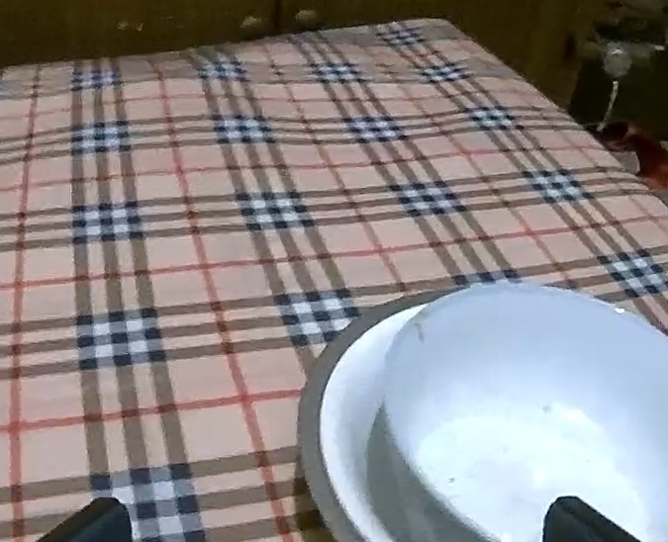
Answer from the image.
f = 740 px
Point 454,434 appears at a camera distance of 10.5 in.
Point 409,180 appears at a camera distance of 19.3 in.
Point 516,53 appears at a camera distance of 33.8 in.
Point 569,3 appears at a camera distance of 32.9 in.
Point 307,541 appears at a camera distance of 10.2 in.
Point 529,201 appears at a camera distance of 18.9 in.
